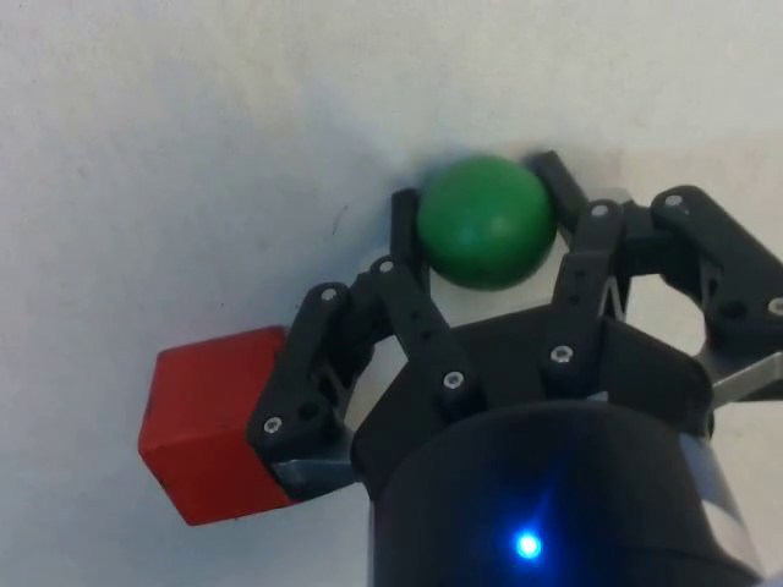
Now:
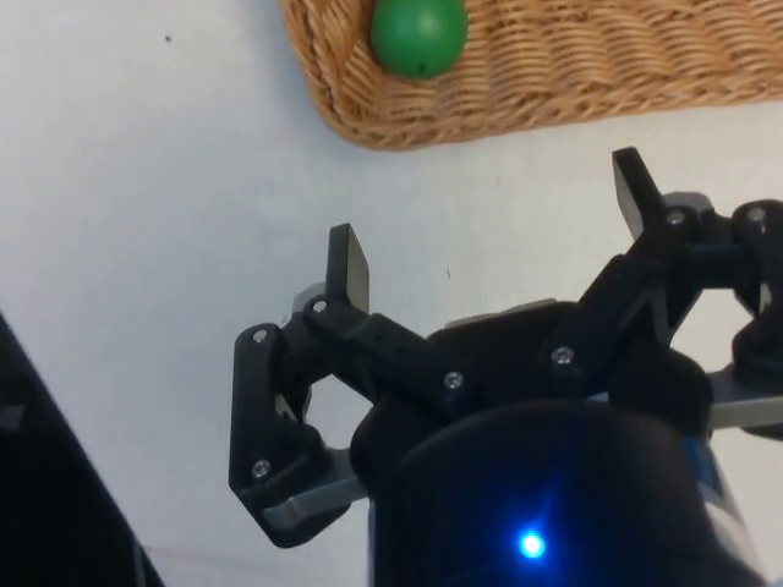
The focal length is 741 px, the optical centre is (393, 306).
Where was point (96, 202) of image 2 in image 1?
out of view
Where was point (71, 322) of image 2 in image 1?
out of view
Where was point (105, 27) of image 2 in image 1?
out of view
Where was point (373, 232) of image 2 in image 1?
out of view
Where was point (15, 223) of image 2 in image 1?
out of view
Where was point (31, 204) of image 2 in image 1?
out of view
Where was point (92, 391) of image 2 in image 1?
out of view
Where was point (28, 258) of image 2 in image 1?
out of view
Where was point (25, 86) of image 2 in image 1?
out of view
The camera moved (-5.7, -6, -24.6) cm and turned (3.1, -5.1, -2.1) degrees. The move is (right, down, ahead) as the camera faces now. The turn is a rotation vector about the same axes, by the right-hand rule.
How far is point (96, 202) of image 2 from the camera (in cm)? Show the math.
Same point in image 1: out of view, so can't triangulate
Depth ≈ 43.6 cm
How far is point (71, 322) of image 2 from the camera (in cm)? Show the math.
Same point in image 1: out of view, so can't triangulate
Depth ≈ 48.9 cm
